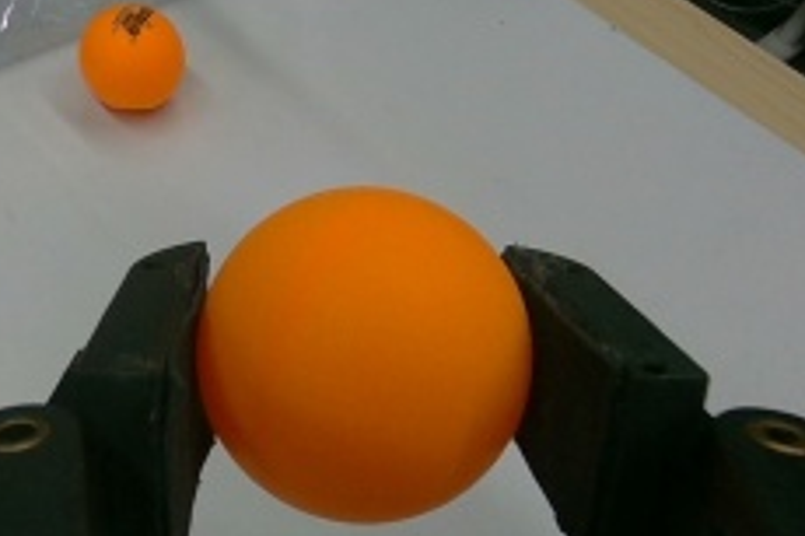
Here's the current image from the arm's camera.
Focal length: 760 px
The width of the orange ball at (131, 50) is 3.7 centimetres.
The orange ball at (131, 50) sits 27.5 centimetres from the camera.
